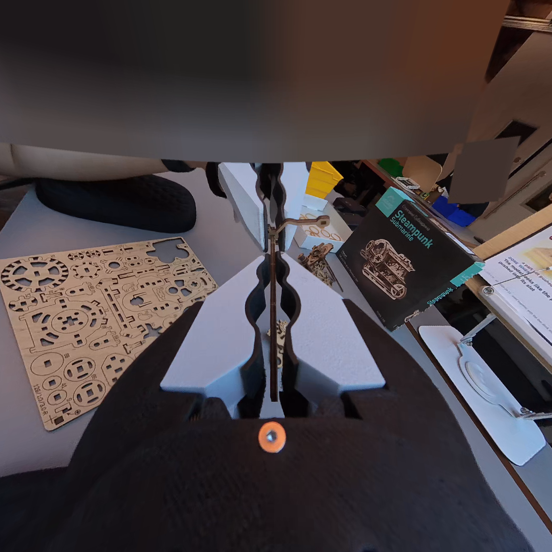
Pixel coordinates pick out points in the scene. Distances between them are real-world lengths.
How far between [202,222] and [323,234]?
290 millimetres

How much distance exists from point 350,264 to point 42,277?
0.461 metres

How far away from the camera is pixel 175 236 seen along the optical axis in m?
0.338

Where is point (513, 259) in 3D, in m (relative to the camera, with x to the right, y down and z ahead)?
(0.366, -0.025, 0.357)

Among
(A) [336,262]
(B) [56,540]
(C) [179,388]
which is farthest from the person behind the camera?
(A) [336,262]

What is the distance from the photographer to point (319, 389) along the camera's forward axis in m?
0.067

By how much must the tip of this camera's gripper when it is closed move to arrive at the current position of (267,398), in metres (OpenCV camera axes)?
(-0.007, 0.140, 0.085)

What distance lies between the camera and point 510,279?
34.8cm

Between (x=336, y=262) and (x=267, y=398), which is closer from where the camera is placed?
(x=267, y=398)

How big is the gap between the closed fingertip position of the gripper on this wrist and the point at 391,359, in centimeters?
9.8

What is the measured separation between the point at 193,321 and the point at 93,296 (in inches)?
8.14

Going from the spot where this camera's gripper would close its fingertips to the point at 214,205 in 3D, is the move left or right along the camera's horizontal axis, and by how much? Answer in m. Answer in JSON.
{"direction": "left", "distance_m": 0.114}

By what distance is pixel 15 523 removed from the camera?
11.9 centimetres

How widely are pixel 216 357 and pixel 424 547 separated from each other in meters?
0.058

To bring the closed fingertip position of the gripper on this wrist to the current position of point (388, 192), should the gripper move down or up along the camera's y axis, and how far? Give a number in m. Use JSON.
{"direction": "up", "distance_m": 0.136}

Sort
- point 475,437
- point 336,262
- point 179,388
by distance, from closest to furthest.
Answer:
point 179,388
point 475,437
point 336,262

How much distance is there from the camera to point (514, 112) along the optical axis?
3555mm

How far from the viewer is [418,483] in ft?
0.143

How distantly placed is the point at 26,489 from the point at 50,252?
0.206 meters

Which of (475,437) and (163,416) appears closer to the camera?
(163,416)

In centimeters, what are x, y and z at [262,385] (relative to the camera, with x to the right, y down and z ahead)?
(-1.4, 11.4, 24.1)

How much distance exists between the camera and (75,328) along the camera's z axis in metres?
0.203

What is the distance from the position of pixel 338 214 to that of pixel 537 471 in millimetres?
564

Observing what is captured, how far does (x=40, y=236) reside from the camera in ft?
0.813

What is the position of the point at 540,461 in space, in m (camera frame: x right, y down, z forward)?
(0.409, 0.286, 0.357)

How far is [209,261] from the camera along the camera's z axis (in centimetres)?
33.3

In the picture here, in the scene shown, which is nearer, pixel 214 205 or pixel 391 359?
pixel 391 359
